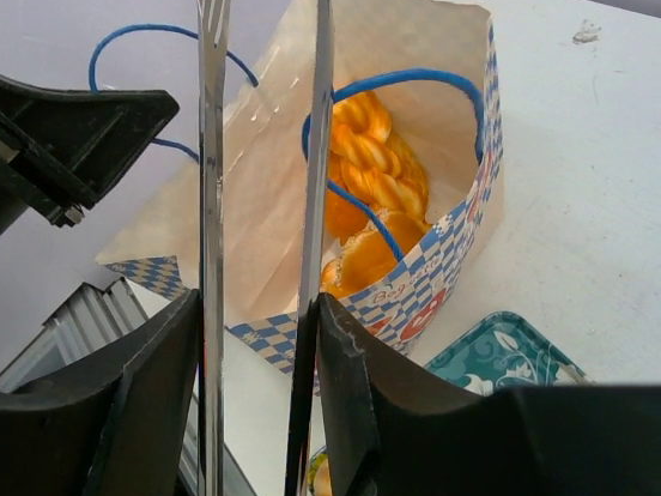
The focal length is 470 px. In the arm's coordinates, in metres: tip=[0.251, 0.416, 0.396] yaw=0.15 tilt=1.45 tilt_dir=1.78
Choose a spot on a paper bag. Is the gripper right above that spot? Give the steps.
Paper bag: at (406, 30)
Where the gripper would land: (439, 458)
Gap right in the image ≈ 0.059 m, after correcting for the viewing angle (in raw pixels, the point is left of the landing spot)
Gap up in the image ≈ 0.259 m
Image right, in the arm's axes = (cos(yaw), sin(yaw)) = (cos(0.15), sin(0.15)) = (0.989, 0.149)
Image up, in the arm's axes = (-sin(yaw), cos(yaw)) = (-0.149, 0.989)
Move = gap right × image right + gap up × image up = 0.059 × (0.989, 0.149) + 0.259 × (-0.149, 0.989) = (0.020, 0.265) m
New position = tip + move = (0.251, 0.416) + (0.020, 0.265) = (0.271, 0.681) m
Length of the move = √(0.020² + 0.265²) = 0.266 m
Lined up (within 0.02 m)? 0.266 ≥ 0.02, so no
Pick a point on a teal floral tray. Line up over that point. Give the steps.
Teal floral tray: at (502, 354)
Where the gripper would land: (439, 458)
Gap right in the image ≈ 0.074 m
Gap up in the image ≈ 0.088 m
Image right, in the arm's axes = (cos(yaw), sin(yaw)) = (cos(0.15), sin(0.15)) = (0.989, 0.149)
Image up, in the arm's axes = (-sin(yaw), cos(yaw)) = (-0.149, 0.989)
Move = gap right × image right + gap up × image up = 0.074 × (0.989, 0.149) + 0.088 × (-0.149, 0.989) = (0.060, 0.098) m
New position = tip + move = (0.251, 0.416) + (0.060, 0.098) = (0.311, 0.514) m
Length of the move = √(0.060² + 0.098²) = 0.115 m
Already lined up (within 0.02 m)? 0.115 ≥ 0.02, so no
